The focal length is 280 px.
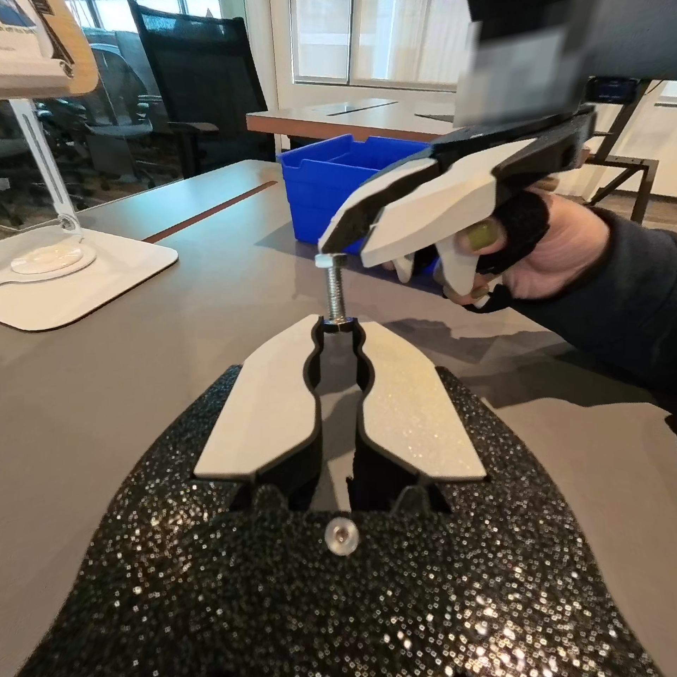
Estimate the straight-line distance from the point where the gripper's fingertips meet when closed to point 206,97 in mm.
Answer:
1502

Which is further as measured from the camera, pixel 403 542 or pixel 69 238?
pixel 69 238

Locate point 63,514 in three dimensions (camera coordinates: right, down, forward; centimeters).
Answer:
(-14.2, 9.1, 14.7)

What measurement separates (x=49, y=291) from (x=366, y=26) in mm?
4305

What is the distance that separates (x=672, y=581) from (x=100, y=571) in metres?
0.234

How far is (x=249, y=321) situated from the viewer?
0.269m

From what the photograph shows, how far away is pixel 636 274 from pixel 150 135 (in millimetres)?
3723

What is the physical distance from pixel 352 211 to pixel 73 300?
0.987 feet

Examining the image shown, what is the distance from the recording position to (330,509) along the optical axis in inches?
6.08

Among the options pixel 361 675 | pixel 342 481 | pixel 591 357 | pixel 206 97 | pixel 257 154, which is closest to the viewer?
pixel 361 675

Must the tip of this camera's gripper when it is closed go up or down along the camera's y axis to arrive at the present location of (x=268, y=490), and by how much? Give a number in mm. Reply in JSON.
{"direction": "down", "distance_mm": 41}

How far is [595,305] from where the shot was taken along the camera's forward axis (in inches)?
7.35

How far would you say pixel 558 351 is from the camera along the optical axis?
0.259 metres

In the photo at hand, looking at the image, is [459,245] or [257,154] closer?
[459,245]

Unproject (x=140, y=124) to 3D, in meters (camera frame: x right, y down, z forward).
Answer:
(-1.812, -1.954, 2.599)

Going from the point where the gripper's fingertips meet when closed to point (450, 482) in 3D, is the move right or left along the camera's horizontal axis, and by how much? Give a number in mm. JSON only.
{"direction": "right", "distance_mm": 24}

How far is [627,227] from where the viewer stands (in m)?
0.173

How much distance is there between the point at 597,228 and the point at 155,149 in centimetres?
369.0

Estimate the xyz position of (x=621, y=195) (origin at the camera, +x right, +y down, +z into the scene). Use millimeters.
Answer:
(2987, -1505, 2998)

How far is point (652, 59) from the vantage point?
1.719 metres

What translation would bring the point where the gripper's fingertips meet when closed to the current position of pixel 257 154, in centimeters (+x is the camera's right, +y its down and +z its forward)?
(-38.1, -85.2, 118.8)

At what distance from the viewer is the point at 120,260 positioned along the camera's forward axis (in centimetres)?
33.3

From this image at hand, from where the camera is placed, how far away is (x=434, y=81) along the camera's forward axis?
3.094 metres

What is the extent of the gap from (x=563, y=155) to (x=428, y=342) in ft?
0.530

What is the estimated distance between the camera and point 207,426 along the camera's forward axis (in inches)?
2.90

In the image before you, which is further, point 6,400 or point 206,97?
point 206,97

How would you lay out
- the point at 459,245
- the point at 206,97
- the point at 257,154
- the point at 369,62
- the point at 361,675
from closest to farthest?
1. the point at 361,675
2. the point at 459,245
3. the point at 206,97
4. the point at 257,154
5. the point at 369,62
